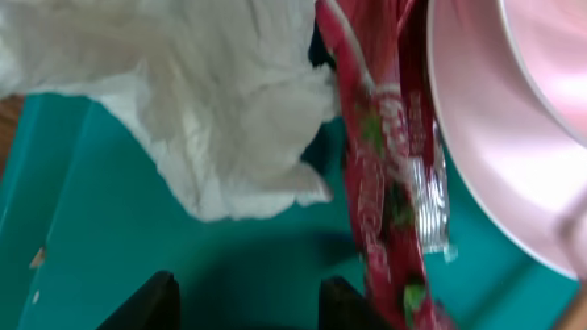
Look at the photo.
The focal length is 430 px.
What distance is the spot at pixel [13, 208] from the camera at? Report lengths in cm.
Answer:
13.9
Distance of the spot at pixel [469, 218] relative to the spot at pixel [229, 283]? Report lengths in cm.
Answer:
9.4
Which one is more in the foreground, the spot at pixel [413, 46] or the spot at pixel [469, 218]?
Answer:
spot at pixel [413, 46]
What distance separates the spot at pixel [304, 320] from the camera? Report lengths in cm.
Answer:
17.3
